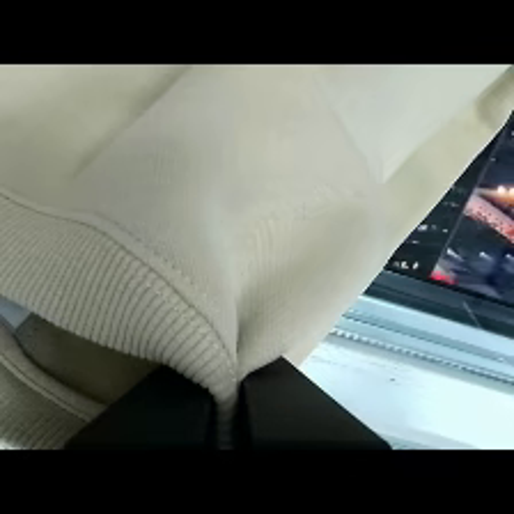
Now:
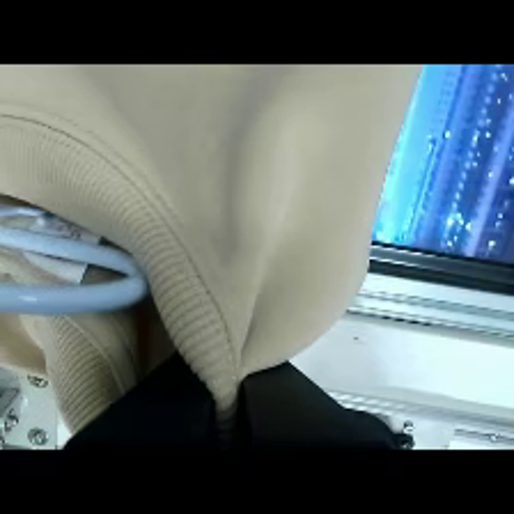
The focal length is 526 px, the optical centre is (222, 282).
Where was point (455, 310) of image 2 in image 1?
[503, 362]
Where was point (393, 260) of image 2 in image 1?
[451, 303]
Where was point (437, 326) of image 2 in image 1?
[479, 376]
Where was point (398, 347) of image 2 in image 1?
[433, 392]
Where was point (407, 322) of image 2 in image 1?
[449, 368]
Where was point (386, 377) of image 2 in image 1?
[413, 420]
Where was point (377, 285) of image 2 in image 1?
[426, 327]
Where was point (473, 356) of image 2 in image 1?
[510, 410]
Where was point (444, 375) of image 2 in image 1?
[474, 424]
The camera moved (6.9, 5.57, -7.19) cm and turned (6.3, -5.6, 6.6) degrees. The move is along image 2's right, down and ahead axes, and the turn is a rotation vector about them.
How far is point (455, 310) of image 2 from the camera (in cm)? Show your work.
In image 1: (503, 362)
Lens distortion: small
Corrected for the turn = (503, 362) rotated by (-6.3, 5.6, -6.6) degrees = (591, 390)
Shift in x = 591 − 455 = 136 px
Pixels from centre = 591 − 222 = 369 px
Depth = (focal length × move right − pixels from centre × move ahead) / shift = (526 × 6.9 − 369 × (-7.19)) / 136 = (3629.4 − (-2653.11)) / 136 = 6282.51 / 136 = 46.2 cm
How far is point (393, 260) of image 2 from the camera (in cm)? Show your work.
In image 1: (451, 303)
Lens distortion: small
Corrected for the turn = (451, 303) rotated by (-6.3, 5.6, -6.6) degrees = (522, 333)
Shift in x = 522 − 393 = 129 px
Pixels from centre = 522 − 222 = 300 px
Depth = (focal length × move right − pixels from centre × move ahead) / shift = (526 × 6.9 − 300 × (-7.19)) / 129 = (3629.4 − (-2157)) / 129 = 5786.4 / 129 = 44.9 cm
